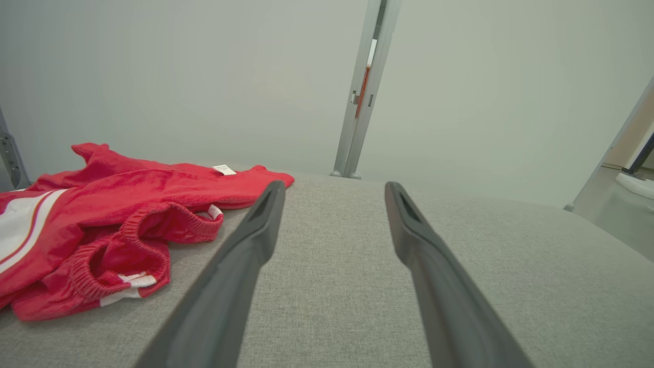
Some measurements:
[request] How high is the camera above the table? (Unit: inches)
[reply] 8.9 inches
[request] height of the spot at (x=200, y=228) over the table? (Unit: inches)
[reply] 1.2 inches
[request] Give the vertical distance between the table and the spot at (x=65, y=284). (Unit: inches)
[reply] 1.1 inches
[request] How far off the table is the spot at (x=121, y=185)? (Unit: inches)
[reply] 2.2 inches
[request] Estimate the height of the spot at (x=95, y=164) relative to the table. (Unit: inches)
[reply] 2.9 inches
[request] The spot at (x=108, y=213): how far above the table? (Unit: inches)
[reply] 2.3 inches
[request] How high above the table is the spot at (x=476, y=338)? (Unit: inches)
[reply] 7.0 inches
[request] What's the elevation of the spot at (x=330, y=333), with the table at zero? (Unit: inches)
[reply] 0.0 inches
